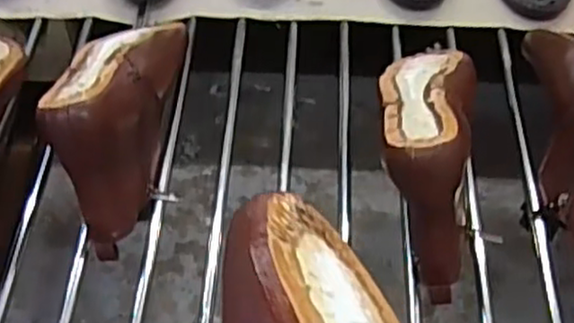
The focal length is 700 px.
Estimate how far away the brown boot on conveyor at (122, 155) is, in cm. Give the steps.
Endpoints: (155, 24), (101, 261)
Actual size ~ 22.5 cm
Size in the image = sqrt((155 - 101)**2 + (261 - 24)**2) = 243 px
Distance from the camera = focal length * actual size / size in the image = 700 * 22.5 / 243 = 64.8 cm
